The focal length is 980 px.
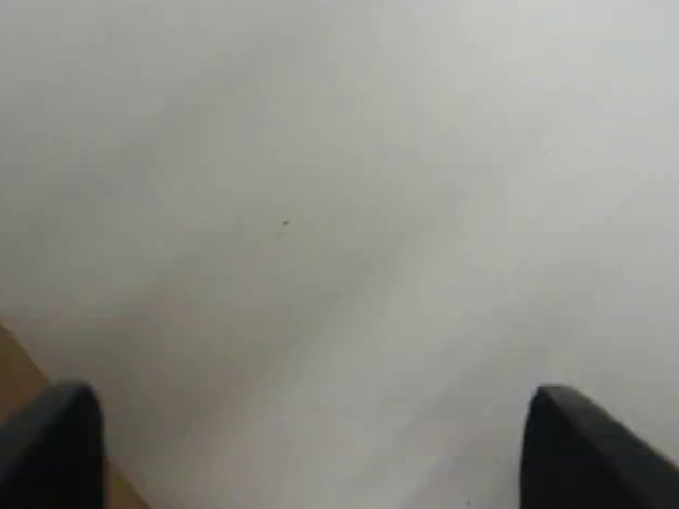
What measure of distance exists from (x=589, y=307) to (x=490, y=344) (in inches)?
1.83

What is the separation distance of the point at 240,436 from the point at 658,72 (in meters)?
0.25

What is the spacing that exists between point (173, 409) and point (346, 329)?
82 millimetres

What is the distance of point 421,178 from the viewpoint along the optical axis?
1.457 feet

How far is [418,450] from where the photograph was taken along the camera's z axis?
0.42 m

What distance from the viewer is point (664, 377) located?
1.396 feet

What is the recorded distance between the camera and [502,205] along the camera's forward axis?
17.38 inches

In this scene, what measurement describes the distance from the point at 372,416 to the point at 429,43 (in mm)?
175

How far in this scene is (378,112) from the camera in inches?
17.77

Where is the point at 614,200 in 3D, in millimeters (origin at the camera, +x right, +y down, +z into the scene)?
(123, -25, 443)

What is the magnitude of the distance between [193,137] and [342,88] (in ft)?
0.24

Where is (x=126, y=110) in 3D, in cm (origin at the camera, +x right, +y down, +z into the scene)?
(-9.9, -6.7, 45.1)

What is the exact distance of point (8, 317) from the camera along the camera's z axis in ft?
1.41

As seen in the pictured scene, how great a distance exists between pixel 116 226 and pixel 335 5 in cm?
14.7

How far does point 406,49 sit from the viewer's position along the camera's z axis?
0.46 m

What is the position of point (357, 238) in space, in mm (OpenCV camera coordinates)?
(8, -7, 438)

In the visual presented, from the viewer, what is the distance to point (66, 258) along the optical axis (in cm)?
43.4

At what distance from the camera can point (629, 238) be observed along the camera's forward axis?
0.44 metres
